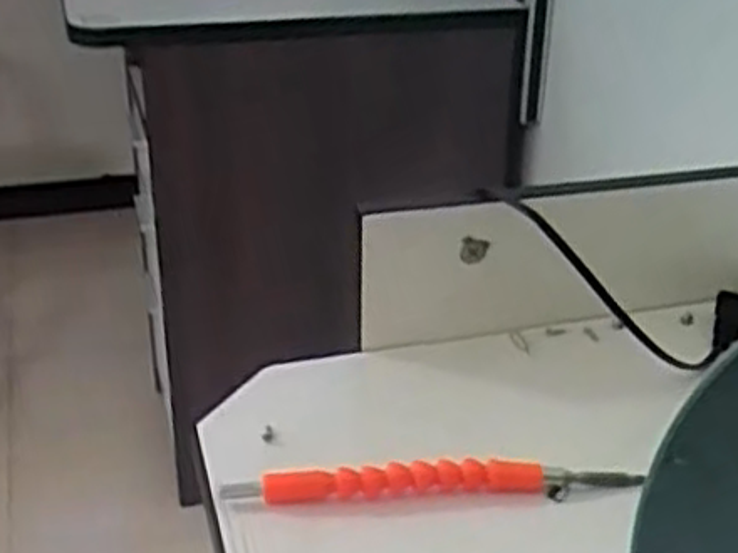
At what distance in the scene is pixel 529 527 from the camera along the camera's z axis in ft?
1.67

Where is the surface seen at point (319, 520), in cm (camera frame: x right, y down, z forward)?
(-2.4, 12.0, 51.9)

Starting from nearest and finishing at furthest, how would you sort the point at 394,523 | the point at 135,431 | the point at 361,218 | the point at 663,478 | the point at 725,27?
the point at 663,478 → the point at 394,523 → the point at 361,218 → the point at 725,27 → the point at 135,431

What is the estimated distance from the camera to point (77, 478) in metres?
1.79

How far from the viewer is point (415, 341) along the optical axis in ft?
2.17

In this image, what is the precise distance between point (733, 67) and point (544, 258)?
1049 mm

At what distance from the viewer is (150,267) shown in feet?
5.54

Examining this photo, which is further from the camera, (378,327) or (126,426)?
(126,426)

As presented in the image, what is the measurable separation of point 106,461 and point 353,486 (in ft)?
4.56

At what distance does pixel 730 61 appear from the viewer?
1.55 metres

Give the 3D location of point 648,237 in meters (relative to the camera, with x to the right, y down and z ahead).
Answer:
(0.182, -0.026, 0.680)

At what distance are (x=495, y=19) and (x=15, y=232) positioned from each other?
130.9 cm

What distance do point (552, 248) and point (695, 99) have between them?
1.07m

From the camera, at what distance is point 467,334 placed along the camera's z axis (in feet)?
2.18

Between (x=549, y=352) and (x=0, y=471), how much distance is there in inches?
53.50

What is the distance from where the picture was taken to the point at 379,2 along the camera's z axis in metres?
1.36

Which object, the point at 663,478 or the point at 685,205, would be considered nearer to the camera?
the point at 663,478

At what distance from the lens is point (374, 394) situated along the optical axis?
653mm

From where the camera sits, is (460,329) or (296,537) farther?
(460,329)

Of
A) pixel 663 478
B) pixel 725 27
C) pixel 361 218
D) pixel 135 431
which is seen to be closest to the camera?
pixel 663 478

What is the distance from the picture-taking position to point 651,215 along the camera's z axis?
0.67 metres

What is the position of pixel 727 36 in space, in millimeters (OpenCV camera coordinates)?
(523, -352, 1521)

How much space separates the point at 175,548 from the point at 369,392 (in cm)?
104.7
